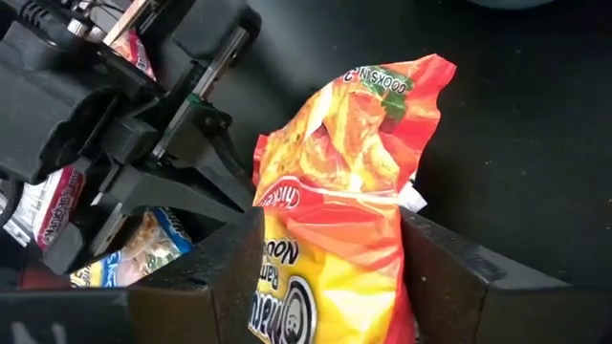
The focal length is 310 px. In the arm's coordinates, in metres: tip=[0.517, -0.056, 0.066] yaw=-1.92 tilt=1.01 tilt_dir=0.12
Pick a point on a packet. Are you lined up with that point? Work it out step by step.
Packet: at (334, 191)
Going straight down, the gripper lands at: (333, 222)
Error right in the picture ≈ 0.007 m
Error up in the picture ≈ 0.008 m
Picture right, in the arm's axes = (cos(yaw), sin(yaw)) = (cos(-1.92), sin(-1.92)) = (-0.342, -0.940)
Picture up, in the arm's axes = (-sin(yaw), cos(yaw)) = (0.940, -0.342)
Move = error right × picture right + error up × picture up = 0.007 × (-0.342, -0.940) + 0.008 × (0.940, -0.342) = (0.005, -0.009) m
New position = tip + move = (0.517, -0.056) + (0.005, -0.009) = (0.522, -0.065) m
Length of the move = √(0.005² + (-0.009)²) = 0.010 m
Lined up (within 0.02 m)? 0.010 < 0.02, so yes
